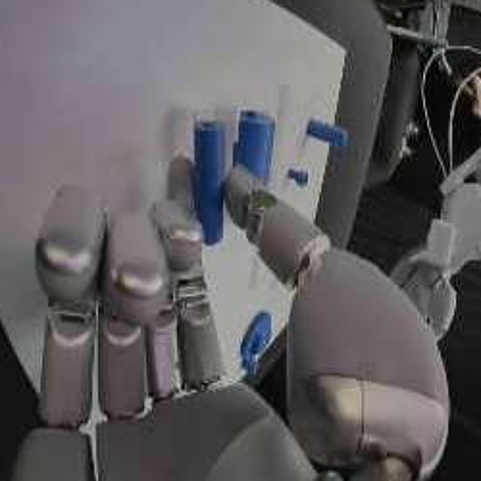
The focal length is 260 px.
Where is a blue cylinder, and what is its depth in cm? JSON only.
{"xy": [256, 131], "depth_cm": 15.6}
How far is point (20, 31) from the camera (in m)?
0.069
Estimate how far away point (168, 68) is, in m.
0.125
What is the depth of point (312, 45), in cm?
22.2
